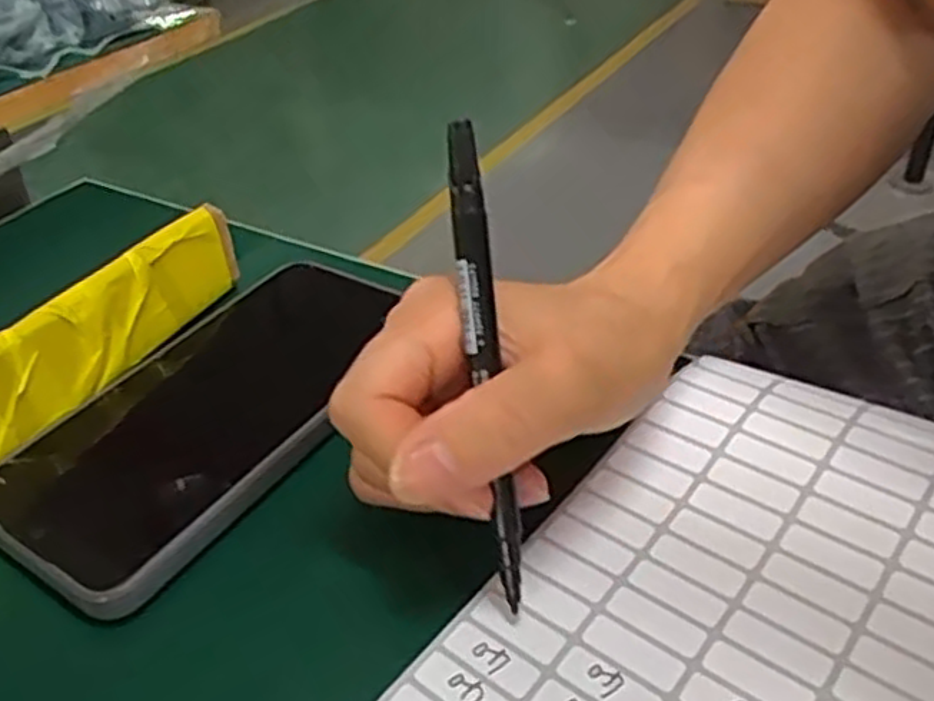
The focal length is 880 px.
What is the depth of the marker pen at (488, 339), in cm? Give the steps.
Opposite edges: (457, 119), (510, 612)
Real size across the line of sight ≈ 13.2 cm
Apparent size = sqrt((510 - 457)^2 + (612 - 119)^2) = 496 px
Distance = focal length * real size / apparent size = 880 * 13.2 / 496 = 23.4 cm
